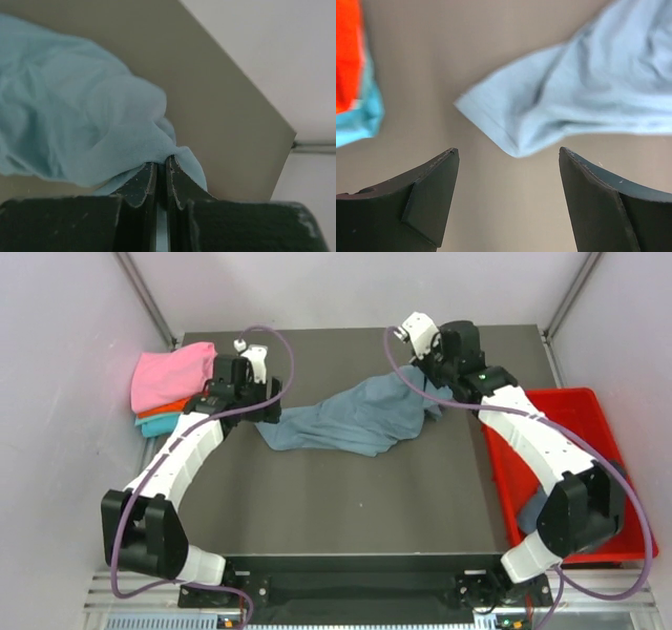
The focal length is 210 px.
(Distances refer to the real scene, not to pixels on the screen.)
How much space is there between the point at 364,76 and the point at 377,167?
0.130 meters

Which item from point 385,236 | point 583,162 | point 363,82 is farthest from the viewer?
point 363,82

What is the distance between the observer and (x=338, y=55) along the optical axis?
236mm

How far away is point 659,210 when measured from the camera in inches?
1.93

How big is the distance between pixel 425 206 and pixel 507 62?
9.31 inches

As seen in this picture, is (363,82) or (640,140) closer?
(363,82)

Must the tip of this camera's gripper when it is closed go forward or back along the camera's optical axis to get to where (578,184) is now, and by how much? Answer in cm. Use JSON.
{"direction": "back", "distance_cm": 4.3}

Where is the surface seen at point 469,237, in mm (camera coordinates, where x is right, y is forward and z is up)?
(-57, 307, -168)

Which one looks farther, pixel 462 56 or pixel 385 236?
pixel 462 56

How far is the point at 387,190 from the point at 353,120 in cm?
24.6

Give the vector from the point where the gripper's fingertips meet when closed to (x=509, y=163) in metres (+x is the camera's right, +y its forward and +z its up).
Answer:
(0.003, 0.151, -0.035)

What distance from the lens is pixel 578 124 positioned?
29.8 cm

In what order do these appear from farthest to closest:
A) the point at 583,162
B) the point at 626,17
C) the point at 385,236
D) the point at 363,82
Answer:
the point at 626,17 → the point at 363,82 → the point at 583,162 → the point at 385,236

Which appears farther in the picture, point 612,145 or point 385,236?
point 612,145

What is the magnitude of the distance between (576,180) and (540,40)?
233 mm

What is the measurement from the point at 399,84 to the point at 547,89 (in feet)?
0.691

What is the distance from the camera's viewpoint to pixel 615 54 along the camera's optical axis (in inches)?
11.44

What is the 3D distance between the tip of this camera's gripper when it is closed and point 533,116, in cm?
15.4

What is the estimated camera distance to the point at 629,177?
304 mm

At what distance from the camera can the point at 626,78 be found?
0.293 meters

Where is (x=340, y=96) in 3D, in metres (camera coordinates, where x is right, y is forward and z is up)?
(-0.181, 0.220, 0.033)

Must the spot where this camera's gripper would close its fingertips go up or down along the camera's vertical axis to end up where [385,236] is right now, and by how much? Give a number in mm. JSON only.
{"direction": "down", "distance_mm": 17}

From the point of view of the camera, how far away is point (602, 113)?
29.6 cm

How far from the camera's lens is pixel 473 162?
299 millimetres

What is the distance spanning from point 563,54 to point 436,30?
18.1cm

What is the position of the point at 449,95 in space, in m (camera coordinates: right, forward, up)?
(-0.081, 0.291, 0.043)

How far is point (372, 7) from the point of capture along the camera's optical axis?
11.05 inches
